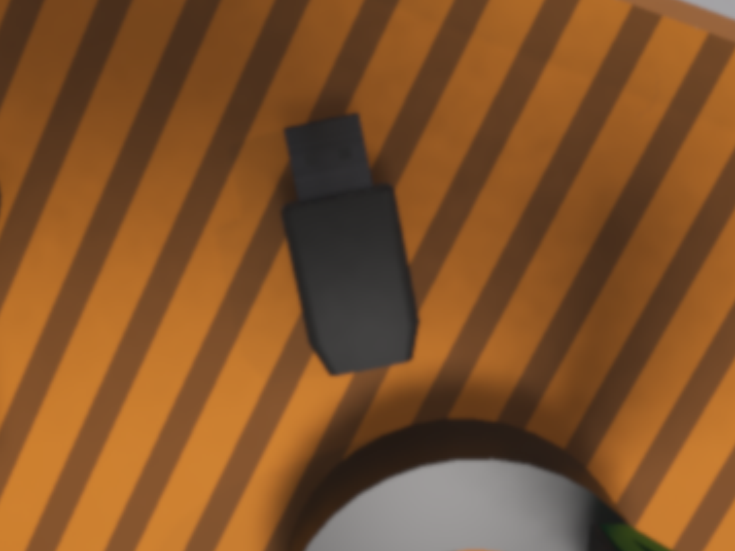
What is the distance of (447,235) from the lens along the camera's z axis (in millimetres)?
156

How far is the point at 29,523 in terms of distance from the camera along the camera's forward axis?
16.2 centimetres

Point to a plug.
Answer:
[346, 251]

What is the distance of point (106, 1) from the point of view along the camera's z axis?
0.15 meters

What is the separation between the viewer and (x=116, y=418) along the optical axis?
0.16 metres

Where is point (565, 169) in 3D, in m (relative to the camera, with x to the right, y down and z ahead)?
(0.032, -0.017, 0.155)

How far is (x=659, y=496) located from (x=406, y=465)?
0.05m

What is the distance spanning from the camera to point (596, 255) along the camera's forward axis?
0.16 metres

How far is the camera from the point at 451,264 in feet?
0.52

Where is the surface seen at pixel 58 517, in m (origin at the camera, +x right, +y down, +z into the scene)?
(-0.054, 0.043, 0.162)

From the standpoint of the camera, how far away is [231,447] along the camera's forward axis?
0.16 meters

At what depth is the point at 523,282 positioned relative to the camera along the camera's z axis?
0.16m

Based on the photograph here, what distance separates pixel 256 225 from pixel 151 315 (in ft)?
0.08
